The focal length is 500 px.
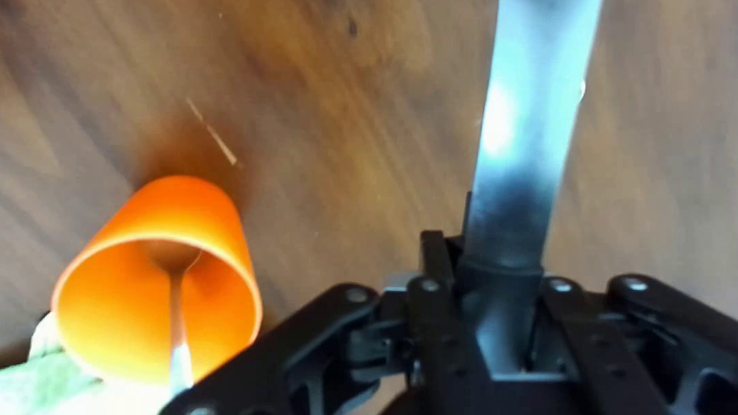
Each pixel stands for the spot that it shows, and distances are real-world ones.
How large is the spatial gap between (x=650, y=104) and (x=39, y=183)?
1.101ft

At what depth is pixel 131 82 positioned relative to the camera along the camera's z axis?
0.231m

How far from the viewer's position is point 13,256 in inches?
10.13

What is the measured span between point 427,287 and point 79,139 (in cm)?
19.7

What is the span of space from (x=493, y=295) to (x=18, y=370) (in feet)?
0.920

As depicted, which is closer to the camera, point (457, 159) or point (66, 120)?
point (66, 120)

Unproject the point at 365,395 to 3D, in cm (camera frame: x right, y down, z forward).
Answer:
(-0.1, 4.6, 12.2)

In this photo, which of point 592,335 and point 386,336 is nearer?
point 592,335

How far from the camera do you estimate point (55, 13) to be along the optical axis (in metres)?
0.212

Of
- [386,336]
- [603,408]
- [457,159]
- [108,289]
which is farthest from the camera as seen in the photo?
[457,159]

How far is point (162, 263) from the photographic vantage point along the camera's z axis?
0.252m

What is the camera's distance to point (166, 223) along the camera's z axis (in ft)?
0.615

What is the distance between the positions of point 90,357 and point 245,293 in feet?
0.212

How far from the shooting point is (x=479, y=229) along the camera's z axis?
0.132 meters

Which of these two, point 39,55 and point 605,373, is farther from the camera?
point 39,55

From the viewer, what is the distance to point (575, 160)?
305 millimetres

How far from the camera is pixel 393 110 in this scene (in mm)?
265

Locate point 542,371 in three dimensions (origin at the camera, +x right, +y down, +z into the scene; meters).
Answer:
(0.033, 0.031, 0.096)

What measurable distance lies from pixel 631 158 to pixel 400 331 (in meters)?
0.253

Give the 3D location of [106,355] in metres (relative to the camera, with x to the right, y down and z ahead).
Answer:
(-0.107, 0.061, 0.203)

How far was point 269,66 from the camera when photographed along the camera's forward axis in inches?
9.51

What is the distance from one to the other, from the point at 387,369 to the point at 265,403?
4.4 cm

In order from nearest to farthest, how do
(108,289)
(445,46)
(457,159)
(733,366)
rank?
1. (733,366)
2. (108,289)
3. (445,46)
4. (457,159)
